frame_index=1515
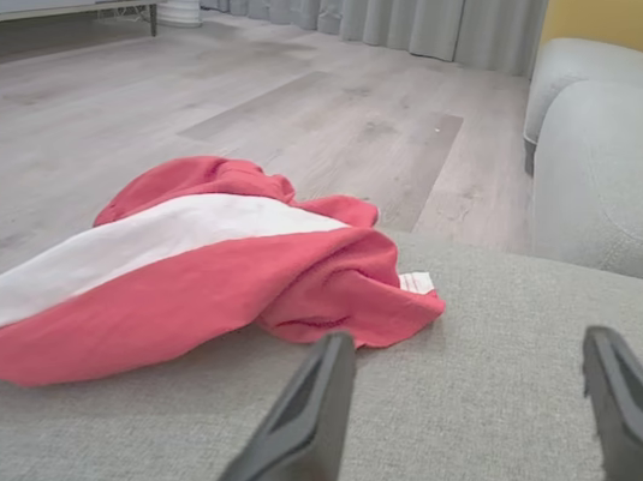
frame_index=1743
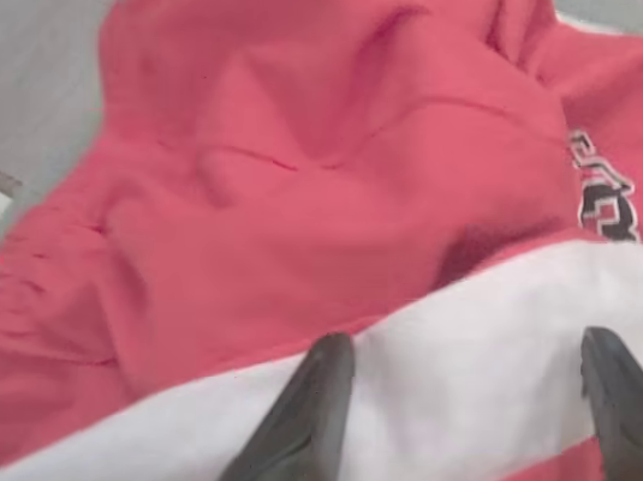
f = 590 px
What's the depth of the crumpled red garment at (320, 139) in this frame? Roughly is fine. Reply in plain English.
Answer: The crumpled red garment at (320, 139) sits 0.14 meters from the camera.
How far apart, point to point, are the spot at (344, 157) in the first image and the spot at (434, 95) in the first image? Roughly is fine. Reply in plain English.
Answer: Straight-line distance, the spot at (344, 157) in the first image to the spot at (434, 95) in the first image: 1.10 meters.
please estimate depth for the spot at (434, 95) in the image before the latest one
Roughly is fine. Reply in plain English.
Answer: The spot at (434, 95) in the image before the latest one has a depth from the camera of 2.69 meters.
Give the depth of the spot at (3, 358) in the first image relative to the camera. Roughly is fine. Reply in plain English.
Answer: Looking through the camera, the spot at (3, 358) in the first image is about 0.29 meters away.
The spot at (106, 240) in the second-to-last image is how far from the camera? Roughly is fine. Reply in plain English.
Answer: From where the picture was taken, the spot at (106, 240) in the second-to-last image is about 0.30 meters away.
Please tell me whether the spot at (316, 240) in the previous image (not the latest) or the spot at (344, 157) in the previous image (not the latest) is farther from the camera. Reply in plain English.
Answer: As for the spot at (316, 240) in the previous image (not the latest) and the spot at (344, 157) in the previous image (not the latest), the farther away is the spot at (344, 157) in the previous image (not the latest).
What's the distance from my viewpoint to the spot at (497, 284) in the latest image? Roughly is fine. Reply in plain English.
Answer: From where the picture was taken, the spot at (497, 284) in the latest image is about 0.10 meters away.
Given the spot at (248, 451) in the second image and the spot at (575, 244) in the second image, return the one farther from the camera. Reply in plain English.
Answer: Checking the spot at (248, 451) in the second image against the spot at (575, 244) in the second image, the farther from the camera turns out to be the spot at (575, 244) in the second image.
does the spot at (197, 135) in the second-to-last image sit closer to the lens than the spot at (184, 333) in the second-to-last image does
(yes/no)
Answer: no
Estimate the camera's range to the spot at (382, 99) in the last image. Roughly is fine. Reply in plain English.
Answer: Relative to the camera, the spot at (382, 99) in the last image sits at a depth of 0.13 meters.
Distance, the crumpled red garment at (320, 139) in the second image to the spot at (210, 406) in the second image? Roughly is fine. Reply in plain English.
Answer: The distance of the crumpled red garment at (320, 139) in the second image from the spot at (210, 406) in the second image is about 0.07 meters.
